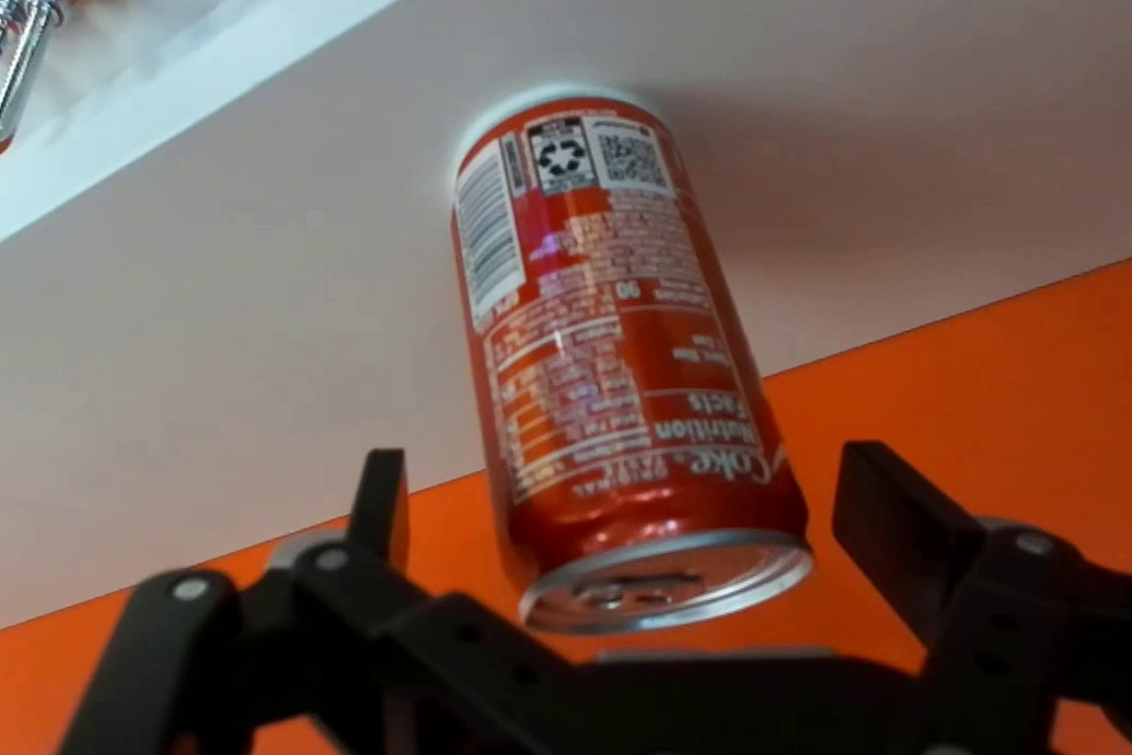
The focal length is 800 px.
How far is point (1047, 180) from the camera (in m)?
0.223
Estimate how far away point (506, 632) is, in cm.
9.3
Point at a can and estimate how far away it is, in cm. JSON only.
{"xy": [642, 480], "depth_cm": 12.9}
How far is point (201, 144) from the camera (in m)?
0.178
